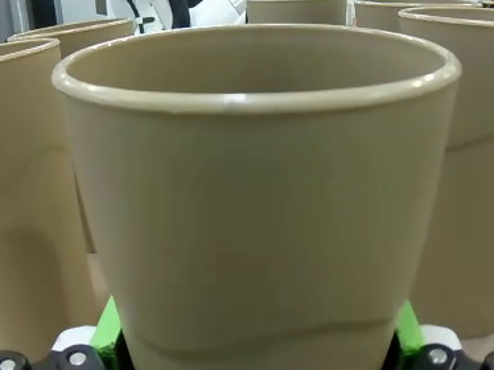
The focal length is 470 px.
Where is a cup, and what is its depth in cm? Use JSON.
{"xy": [248, 156], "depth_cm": 6.2}
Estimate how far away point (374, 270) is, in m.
0.075
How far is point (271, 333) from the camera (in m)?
0.076
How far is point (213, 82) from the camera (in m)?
0.123
